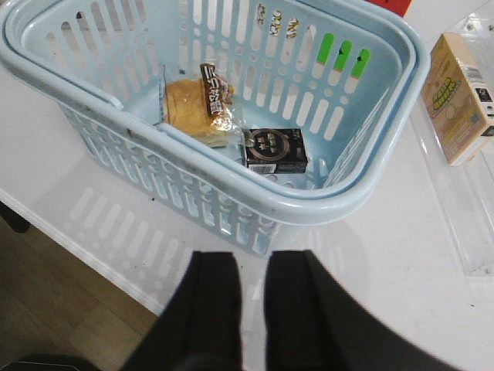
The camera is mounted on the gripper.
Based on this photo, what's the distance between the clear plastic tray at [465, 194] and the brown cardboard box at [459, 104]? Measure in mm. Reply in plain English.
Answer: I'd say 109 mm.
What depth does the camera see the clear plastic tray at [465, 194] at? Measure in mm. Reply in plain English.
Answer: 468 mm or so.
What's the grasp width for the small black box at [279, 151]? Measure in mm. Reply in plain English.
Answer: It's about 68 mm across.
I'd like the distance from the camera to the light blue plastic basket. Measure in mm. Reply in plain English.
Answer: Roughly 383 mm from the viewpoint.
